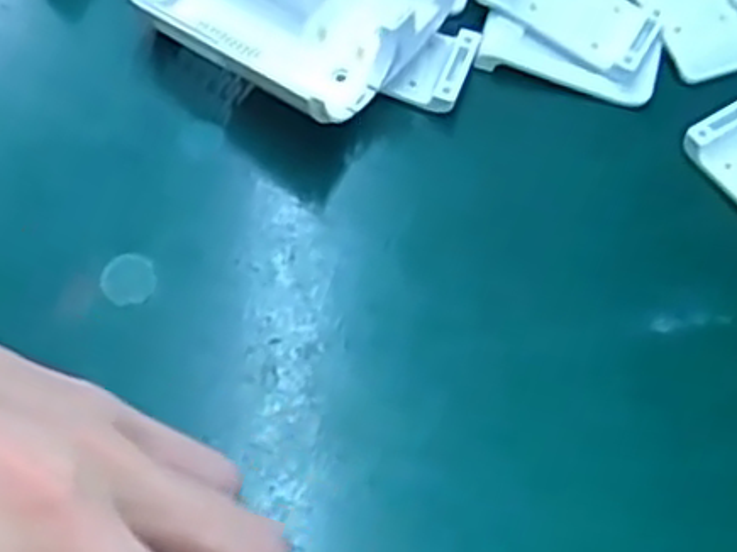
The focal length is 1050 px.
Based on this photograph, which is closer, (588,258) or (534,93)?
(588,258)

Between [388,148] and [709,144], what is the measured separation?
0.314ft

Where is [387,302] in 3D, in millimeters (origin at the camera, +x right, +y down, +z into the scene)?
(5, 7, 292)

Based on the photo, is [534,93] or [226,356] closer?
[226,356]

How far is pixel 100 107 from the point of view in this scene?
12.71 inches

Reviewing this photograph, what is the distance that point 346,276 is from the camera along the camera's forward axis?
29.6 centimetres

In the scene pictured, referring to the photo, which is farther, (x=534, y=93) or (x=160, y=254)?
(x=534, y=93)

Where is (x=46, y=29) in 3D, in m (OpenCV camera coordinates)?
(-0.102, -0.078, 0.335)

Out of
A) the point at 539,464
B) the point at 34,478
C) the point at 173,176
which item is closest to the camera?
the point at 34,478

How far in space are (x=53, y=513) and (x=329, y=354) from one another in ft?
0.362

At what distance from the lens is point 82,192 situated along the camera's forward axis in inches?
11.94

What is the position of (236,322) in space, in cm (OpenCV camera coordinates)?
(-3.7, 1.3, 28.8)

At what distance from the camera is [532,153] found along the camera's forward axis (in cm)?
32.0

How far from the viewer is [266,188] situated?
31.3 centimetres

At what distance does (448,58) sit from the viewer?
13.27 inches

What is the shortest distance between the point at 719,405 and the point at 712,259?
0.044 meters

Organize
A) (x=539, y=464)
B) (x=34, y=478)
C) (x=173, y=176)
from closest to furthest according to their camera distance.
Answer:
(x=34, y=478), (x=539, y=464), (x=173, y=176)

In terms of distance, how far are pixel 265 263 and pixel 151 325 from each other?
3.7cm

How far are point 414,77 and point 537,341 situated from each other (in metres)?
0.094

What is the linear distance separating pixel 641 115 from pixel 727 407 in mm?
96

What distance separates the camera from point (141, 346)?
0.931 feet

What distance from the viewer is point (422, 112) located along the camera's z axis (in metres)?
0.328

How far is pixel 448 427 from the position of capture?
27.9 centimetres
